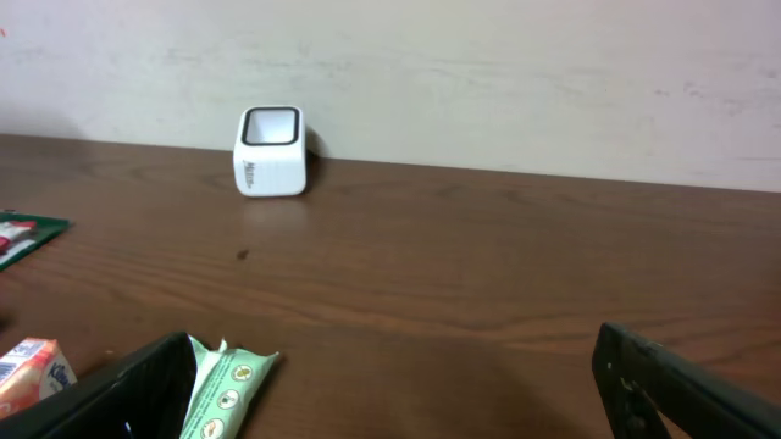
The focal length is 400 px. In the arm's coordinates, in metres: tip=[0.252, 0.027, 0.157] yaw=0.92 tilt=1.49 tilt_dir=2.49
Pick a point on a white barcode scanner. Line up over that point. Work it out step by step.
White barcode scanner: at (270, 150)
Spot straight below the gripper: below the image
Error right in the image ≈ -0.145 m
Error up in the image ≈ 0.400 m
Image right, in the arm's axes = (cos(yaw), sin(yaw)) = (cos(0.92), sin(0.92)) = (0.606, 0.796)
Image up, in the arm's axes = (-sin(yaw), cos(yaw)) = (-0.796, 0.606)
Move = error right × image right + error up × image up = -0.145 × (0.606, 0.796) + 0.400 × (-0.796, 0.606) = (-0.406, 0.127) m
New position = tip + move = (0.252, 0.027) + (-0.406, 0.127) = (-0.154, 0.154) m
Distance to move = √((-0.406)² + 0.127²) = 0.425 m
Lined up before moving (within 0.02 m)? 0.425 ≥ 0.02, so no
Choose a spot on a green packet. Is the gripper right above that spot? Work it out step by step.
Green packet: at (232, 372)
Spot straight below the gripper: below the image
Error right in the image ≈ -0.100 m
Error up in the image ≈ 0.108 m
Image right, in the arm's axes = (cos(yaw), sin(yaw)) = (cos(0.92), sin(0.92)) = (0.606, 0.796)
Image up, in the arm's axes = (-sin(yaw), cos(yaw)) = (-0.796, 0.606)
Move = error right × image right + error up × image up = -0.100 × (0.606, 0.796) + 0.108 × (-0.796, 0.606) = (-0.147, -0.014) m
New position = tip + move = (0.252, 0.027) + (-0.147, -0.014) = (0.105, 0.013) m
Distance to move = √((-0.147)² + (-0.014)²) = 0.148 m
Lined up (within 0.02 m)? 0.148 ≥ 0.02, so no
